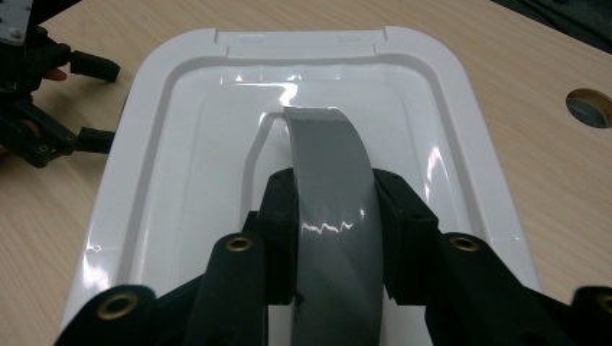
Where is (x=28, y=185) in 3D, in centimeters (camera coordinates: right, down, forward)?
(-25.5, 1.2, 28.6)

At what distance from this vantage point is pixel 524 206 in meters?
0.267

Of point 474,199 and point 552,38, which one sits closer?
point 474,199

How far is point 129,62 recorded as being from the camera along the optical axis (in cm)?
35.0

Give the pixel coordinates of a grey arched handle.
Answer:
(328, 166)

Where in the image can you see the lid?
(181, 130)

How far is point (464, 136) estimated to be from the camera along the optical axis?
13.9 cm

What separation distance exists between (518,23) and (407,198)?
1.329 ft

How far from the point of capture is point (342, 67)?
17.0 cm

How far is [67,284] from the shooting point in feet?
0.810

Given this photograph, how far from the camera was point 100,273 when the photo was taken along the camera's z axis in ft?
0.329

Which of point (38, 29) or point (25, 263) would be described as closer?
point (25, 263)

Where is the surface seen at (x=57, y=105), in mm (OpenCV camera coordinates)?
(-261, -70, 327)

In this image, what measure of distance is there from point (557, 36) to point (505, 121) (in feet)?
0.484

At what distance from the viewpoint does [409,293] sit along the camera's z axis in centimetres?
7.5

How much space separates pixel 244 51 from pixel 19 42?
0.657ft

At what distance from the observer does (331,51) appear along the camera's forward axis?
170 mm

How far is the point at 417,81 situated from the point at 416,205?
0.363 ft

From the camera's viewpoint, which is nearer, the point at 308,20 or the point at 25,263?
the point at 25,263
